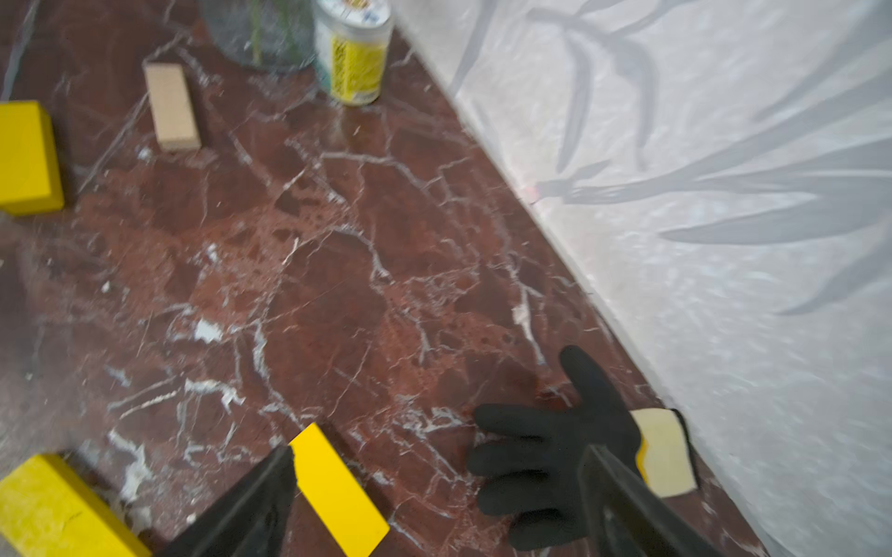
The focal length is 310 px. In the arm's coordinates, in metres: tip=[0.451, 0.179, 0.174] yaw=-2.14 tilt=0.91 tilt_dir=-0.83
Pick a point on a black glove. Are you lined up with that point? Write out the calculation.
Black glove: pixel (546, 463)
Where the gripper would land if lowered straight down: (365, 436)
Gap right in the picture ≈ 0.154 m
Gap up in the picture ≈ -0.019 m
Picture right, in the arm's axes = (cos(yaw), sin(yaw)) = (cos(-2.14), sin(-2.14)) = (-0.539, -0.842)
Picture up, in the arm's axes = (-sin(yaw), cos(yaw)) = (0.842, -0.539)
Move = gap right × picture right + gap up × picture up = 0.154 × (-0.539, -0.842) + (-0.019) × (0.842, -0.539) = (-0.099, -0.119) m
New position = tip + move = (0.451, 0.179) + (-0.099, -0.119) = (0.352, 0.060) m
Distance to move = √((-0.099)² + (-0.119)²) = 0.155 m
Lined up (within 0.02 m)? 0.155 ≥ 0.02, so no
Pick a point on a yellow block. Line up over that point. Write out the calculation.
Yellow block: pixel (337, 492)
Where the gripper would land if lowered straight down: (365, 436)
Gap right in the picture ≈ -0.018 m
Gap up in the picture ≈ -0.034 m
Picture right, in the arm's axes = (cos(yaw), sin(yaw)) = (cos(-2.14), sin(-2.14)) = (-0.539, -0.842)
Picture up, in the arm's axes = (-sin(yaw), cos(yaw)) = (0.842, -0.539)
Move = gap right × picture right + gap up × picture up = -0.018 × (-0.539, -0.842) + (-0.034) × (0.842, -0.539) = (-0.019, 0.033) m
New position = tip + move = (0.451, 0.179) + (-0.019, 0.033) = (0.432, 0.212) m
Distance to move = √((-0.019)² + 0.033²) = 0.038 m
Lined up before moving (within 0.02 m)? 0.038 ≥ 0.02, so no
